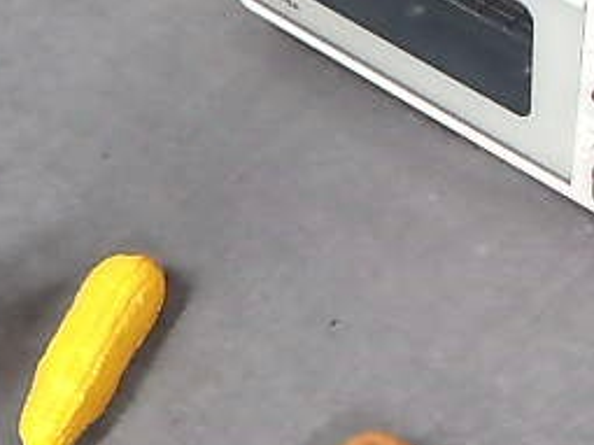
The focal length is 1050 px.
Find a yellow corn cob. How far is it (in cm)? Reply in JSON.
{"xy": [108, 325], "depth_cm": 60.1}
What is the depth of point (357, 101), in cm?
73.8
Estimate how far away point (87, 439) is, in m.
0.603
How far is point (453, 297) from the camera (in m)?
0.645
